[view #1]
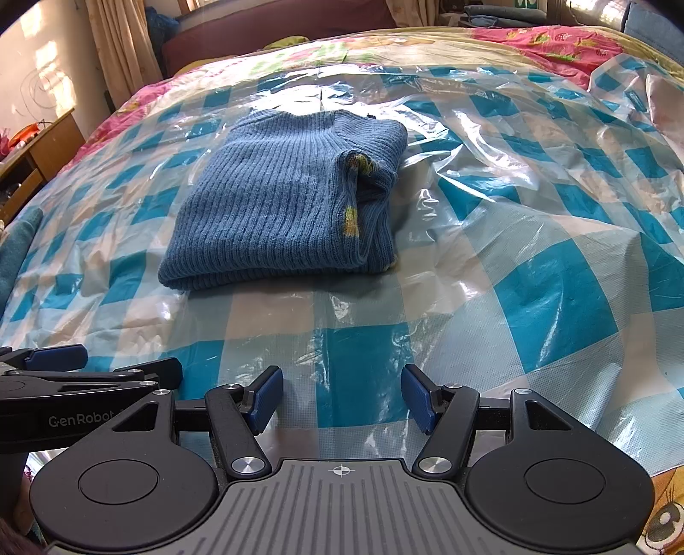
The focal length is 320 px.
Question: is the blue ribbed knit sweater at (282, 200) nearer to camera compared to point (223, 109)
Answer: yes

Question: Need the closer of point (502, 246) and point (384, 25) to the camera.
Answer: point (502, 246)

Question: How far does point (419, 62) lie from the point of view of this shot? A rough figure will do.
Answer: approximately 54 centimeters

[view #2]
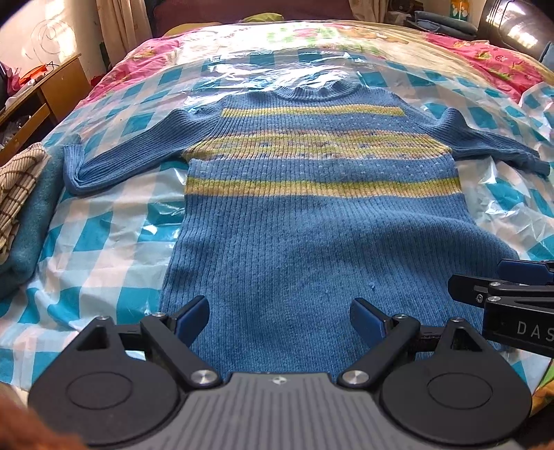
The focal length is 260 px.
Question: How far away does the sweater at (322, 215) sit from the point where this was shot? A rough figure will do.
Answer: approximately 25 centimeters

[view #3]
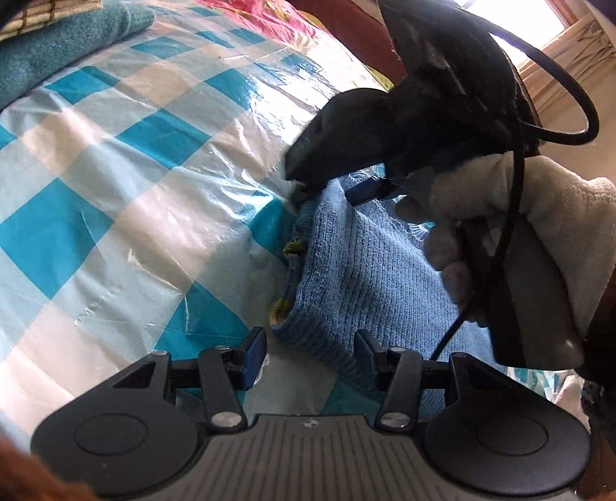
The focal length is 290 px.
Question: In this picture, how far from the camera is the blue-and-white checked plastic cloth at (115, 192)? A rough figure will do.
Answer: approximately 13 centimeters

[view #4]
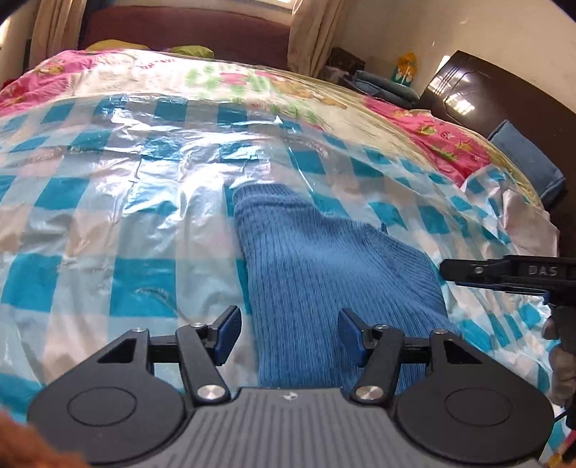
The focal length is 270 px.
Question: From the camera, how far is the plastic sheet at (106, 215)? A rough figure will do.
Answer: approximately 22 centimeters

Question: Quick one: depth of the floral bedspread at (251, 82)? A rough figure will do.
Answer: approximately 73 centimeters

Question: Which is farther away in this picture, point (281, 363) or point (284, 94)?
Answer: point (284, 94)

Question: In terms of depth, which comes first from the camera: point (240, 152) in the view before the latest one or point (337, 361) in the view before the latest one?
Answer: point (337, 361) in the view before the latest one

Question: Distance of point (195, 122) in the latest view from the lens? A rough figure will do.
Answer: approximately 41 centimeters

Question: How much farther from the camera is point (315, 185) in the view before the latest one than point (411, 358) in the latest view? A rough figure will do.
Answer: 10 centimeters

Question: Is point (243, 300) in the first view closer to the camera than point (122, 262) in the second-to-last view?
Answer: no

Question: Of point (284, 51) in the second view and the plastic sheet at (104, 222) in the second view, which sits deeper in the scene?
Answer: point (284, 51) in the second view

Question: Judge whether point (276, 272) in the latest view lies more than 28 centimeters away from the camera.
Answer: no

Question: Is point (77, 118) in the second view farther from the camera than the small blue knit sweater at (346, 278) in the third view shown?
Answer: yes

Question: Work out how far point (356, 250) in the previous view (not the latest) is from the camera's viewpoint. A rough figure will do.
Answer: approximately 21 centimeters

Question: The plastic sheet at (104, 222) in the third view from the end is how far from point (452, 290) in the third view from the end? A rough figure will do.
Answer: approximately 37 centimeters

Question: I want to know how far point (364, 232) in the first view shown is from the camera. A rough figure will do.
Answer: approximately 19 centimeters

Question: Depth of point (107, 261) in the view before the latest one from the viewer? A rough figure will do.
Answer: approximately 12 centimeters

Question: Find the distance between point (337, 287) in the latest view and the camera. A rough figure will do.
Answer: approximately 20 centimeters

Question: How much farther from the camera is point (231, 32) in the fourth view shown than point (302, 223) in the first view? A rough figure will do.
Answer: 134 centimeters

